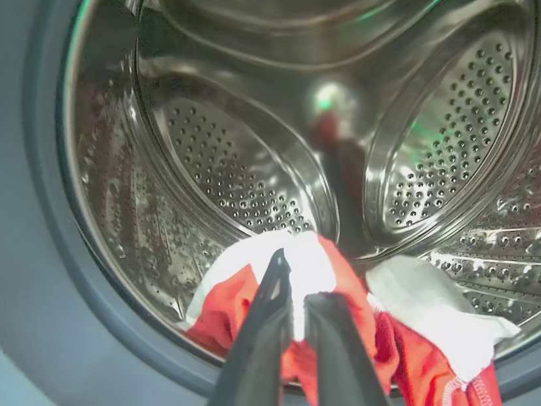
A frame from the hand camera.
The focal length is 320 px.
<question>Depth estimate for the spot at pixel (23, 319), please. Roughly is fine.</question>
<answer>144 mm.</answer>
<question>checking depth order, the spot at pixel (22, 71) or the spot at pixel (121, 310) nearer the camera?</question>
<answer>The spot at pixel (22, 71).</answer>
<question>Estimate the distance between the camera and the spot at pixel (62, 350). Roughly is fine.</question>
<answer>158 mm.</answer>
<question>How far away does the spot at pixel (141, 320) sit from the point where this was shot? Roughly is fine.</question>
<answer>215 mm.</answer>
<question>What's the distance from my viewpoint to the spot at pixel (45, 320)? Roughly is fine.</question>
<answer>155 mm.</answer>
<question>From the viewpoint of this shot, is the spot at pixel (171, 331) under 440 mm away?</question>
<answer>Yes.</answer>
